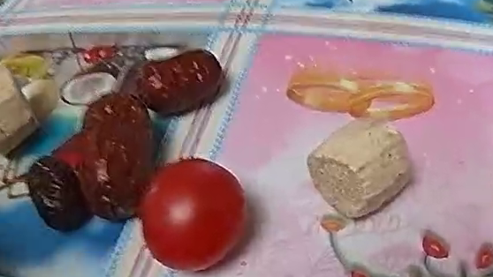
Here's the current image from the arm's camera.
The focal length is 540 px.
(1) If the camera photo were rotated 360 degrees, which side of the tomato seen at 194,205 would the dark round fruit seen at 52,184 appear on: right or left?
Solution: left
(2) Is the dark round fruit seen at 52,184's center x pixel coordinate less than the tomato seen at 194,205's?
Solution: yes
